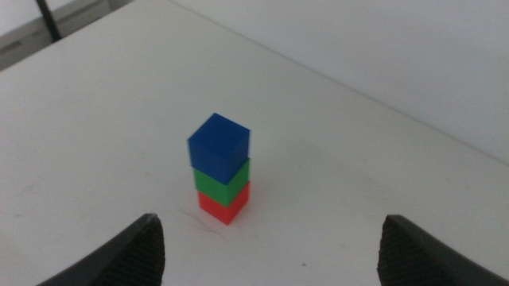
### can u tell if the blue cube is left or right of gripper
Left, judging by the image.

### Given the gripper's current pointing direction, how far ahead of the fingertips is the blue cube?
26.4 cm forward.

